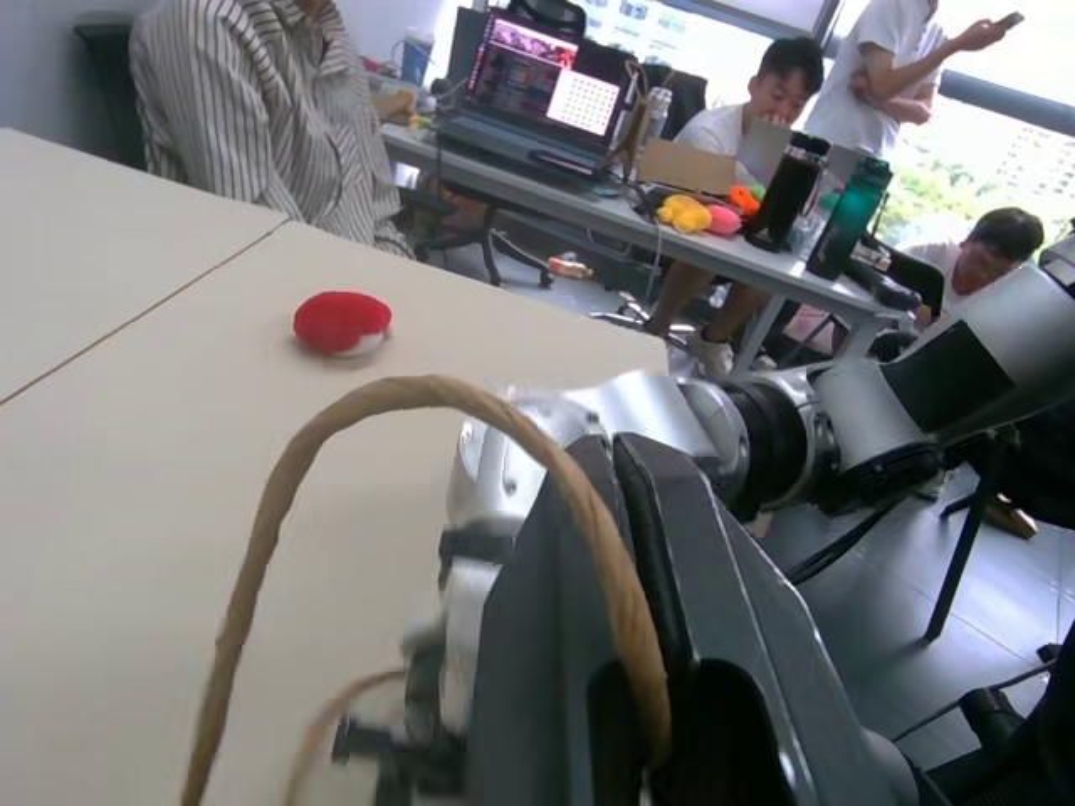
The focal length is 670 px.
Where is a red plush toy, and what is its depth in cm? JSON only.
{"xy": [338, 323], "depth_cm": 47.5}
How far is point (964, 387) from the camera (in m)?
0.310
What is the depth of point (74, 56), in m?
0.844
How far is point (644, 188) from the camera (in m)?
1.432
